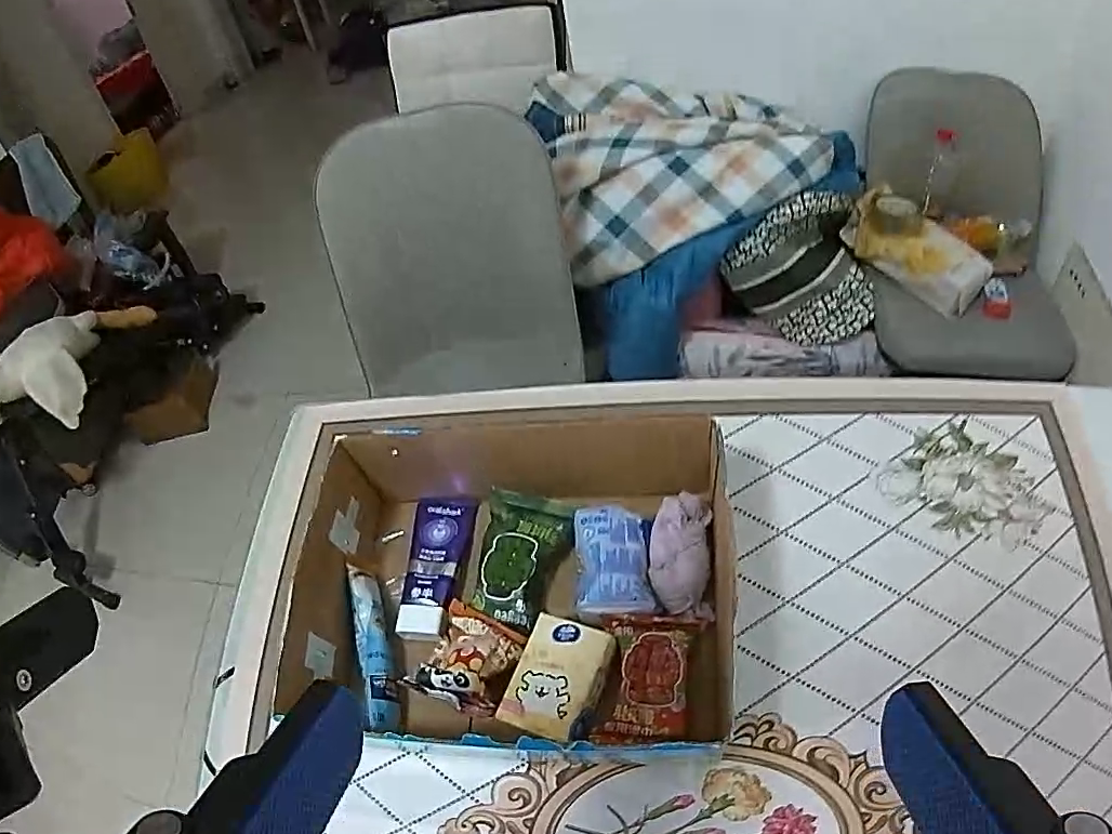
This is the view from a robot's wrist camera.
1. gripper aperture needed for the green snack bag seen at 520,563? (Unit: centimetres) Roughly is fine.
roughly 7 centimetres
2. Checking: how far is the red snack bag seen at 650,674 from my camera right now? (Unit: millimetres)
roughly 496 millimetres
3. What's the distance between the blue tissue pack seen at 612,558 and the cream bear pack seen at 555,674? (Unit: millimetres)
roughly 104 millimetres
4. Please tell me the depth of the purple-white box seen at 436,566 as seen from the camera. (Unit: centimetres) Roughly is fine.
roughly 57 centimetres
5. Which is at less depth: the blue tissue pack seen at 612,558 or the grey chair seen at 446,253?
the blue tissue pack
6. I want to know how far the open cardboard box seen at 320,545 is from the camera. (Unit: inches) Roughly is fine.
roughly 21 inches
